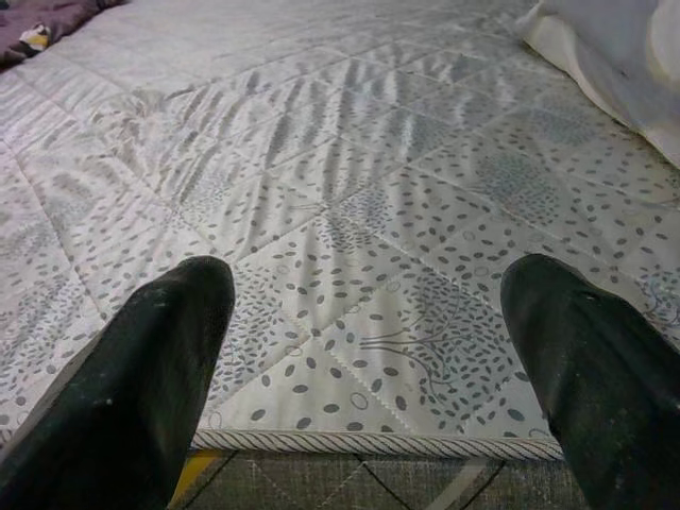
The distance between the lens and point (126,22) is 40.2 inches.
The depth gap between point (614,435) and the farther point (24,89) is 27.0 inches.
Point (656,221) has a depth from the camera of 13.1 inches.
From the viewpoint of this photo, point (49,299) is 13.5 inches away.
